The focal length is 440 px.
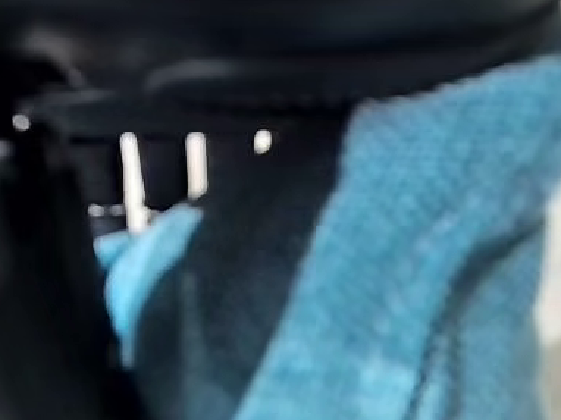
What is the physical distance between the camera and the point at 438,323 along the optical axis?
0.266ft

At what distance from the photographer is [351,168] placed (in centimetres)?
7.6

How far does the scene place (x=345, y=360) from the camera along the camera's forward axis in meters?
0.080

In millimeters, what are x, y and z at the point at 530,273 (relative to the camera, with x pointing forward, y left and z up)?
(90, -46, -12)

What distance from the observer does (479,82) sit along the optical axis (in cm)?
6.9

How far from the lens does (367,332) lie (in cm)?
8.0

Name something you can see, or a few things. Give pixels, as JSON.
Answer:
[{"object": "blue cloth", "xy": [428, 337]}]

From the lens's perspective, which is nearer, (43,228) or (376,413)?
(43,228)

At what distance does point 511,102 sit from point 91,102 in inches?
2.39

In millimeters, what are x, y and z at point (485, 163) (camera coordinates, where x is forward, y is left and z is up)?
(74, -31, 7)

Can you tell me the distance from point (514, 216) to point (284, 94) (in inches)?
1.72

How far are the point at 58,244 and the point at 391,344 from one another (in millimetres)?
59

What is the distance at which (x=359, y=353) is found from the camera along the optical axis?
0.080m

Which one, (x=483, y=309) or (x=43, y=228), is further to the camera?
(x=483, y=309)

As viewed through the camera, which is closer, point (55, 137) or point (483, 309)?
point (55, 137)

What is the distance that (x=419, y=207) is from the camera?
0.248 ft

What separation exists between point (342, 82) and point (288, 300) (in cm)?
3.7

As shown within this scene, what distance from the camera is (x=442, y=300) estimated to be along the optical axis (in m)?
0.080
